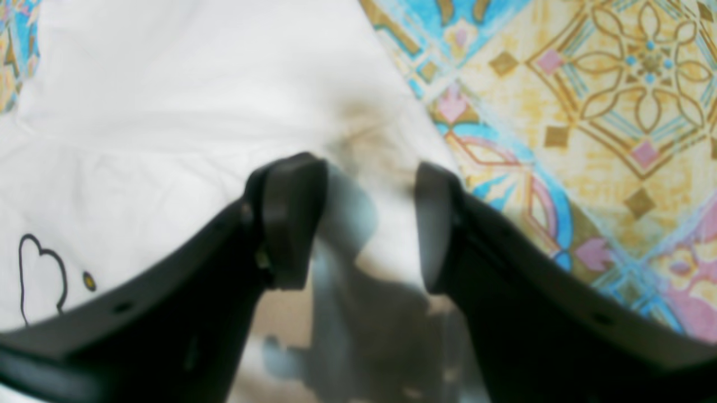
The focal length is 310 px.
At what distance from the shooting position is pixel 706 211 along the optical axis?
9.7 centimetres

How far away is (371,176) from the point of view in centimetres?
12.5

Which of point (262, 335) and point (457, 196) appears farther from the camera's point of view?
point (262, 335)

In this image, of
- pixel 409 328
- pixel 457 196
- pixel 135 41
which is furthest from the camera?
pixel 135 41

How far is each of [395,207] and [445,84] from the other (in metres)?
0.051

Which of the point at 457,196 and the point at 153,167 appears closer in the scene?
the point at 457,196

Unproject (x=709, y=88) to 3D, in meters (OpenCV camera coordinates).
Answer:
(0.114, -0.037, 0.098)

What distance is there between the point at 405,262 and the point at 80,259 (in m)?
0.168

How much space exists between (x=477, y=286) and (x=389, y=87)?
83 mm

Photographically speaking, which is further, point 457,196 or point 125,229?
point 125,229

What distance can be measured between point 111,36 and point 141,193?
0.090 meters

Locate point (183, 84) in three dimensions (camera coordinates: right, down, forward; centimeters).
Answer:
(-8.6, -5.8, 15.0)

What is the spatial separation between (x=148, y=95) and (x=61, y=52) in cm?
7.4

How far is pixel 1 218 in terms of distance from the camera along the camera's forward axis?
0.578ft

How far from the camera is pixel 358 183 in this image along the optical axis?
126 millimetres

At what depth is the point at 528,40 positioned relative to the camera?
11.1 centimetres

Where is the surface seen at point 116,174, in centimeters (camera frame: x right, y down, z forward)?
(-12.4, -1.4, 15.6)

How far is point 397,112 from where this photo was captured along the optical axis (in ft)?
0.402

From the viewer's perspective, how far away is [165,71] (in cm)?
15.3

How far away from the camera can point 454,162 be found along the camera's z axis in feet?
0.383

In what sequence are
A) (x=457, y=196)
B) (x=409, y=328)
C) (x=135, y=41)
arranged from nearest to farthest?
(x=457, y=196) < (x=409, y=328) < (x=135, y=41)

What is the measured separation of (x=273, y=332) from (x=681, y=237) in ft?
0.505

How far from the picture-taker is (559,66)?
10.9cm
